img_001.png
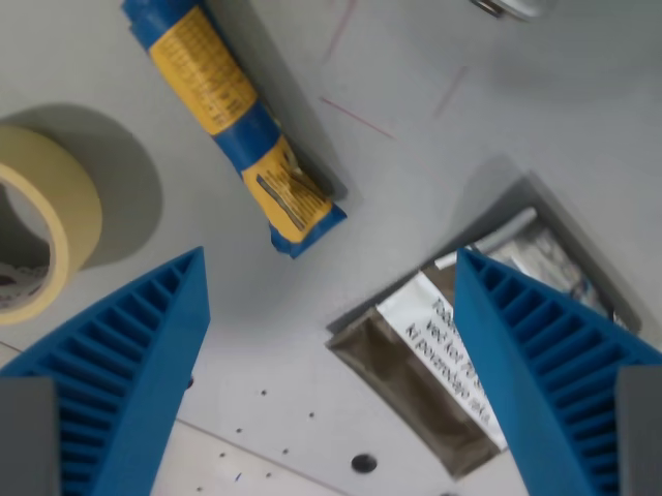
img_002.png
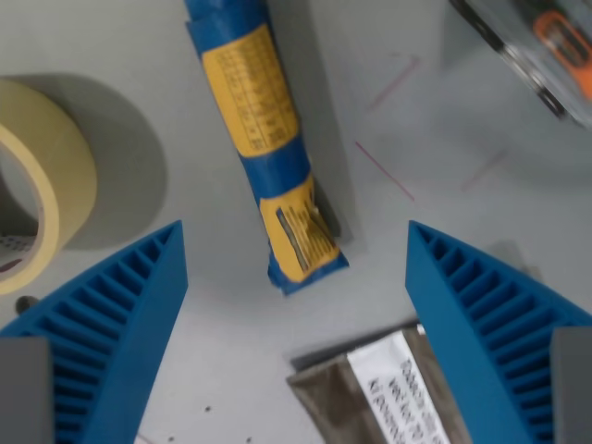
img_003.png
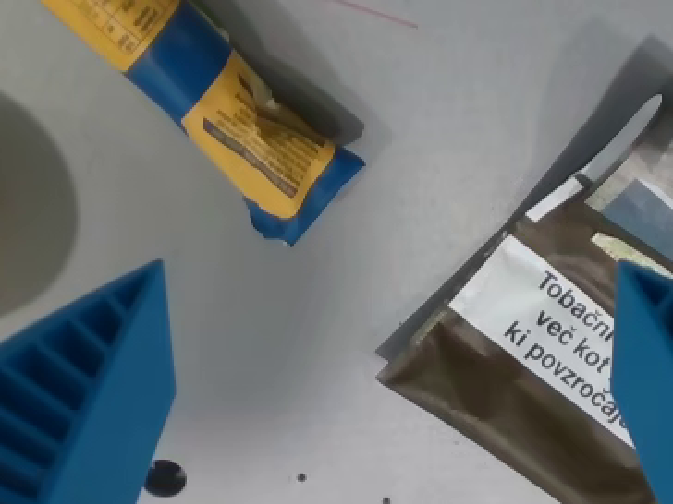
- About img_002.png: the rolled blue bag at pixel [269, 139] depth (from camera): 24.9 centimeters
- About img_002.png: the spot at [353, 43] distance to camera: 26.4 centimeters
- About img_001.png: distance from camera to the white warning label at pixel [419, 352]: 38.3 centimeters
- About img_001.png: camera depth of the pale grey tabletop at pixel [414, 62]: 31.9 centimeters
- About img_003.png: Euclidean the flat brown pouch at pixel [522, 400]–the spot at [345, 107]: 12.8 centimeters
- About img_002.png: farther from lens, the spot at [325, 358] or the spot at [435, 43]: the spot at [325, 358]
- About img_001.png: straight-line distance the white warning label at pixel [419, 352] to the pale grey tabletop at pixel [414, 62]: 17.1 centimeters
